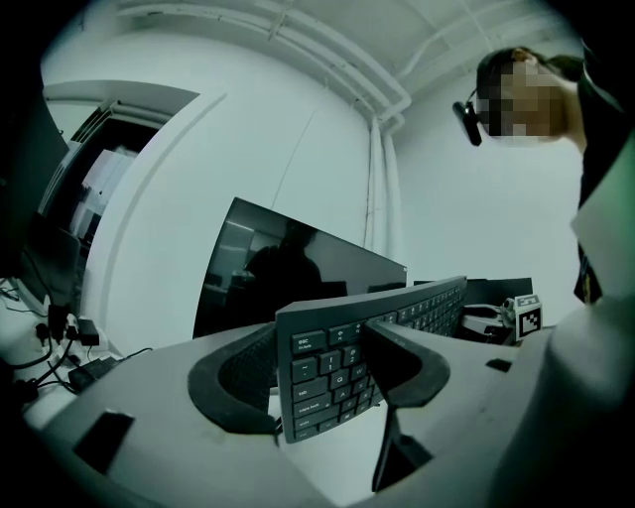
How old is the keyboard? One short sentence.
The photo can't show how old the keyboard is.
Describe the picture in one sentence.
A wide-angle view shows a gripper holding a dark keyboard in front of a dark, reflective screen in a white-walled room, with a person whose face is pixelated at the upper right and cables at the left.
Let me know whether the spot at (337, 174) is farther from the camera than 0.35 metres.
yes
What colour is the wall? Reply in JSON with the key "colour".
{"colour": "white"}
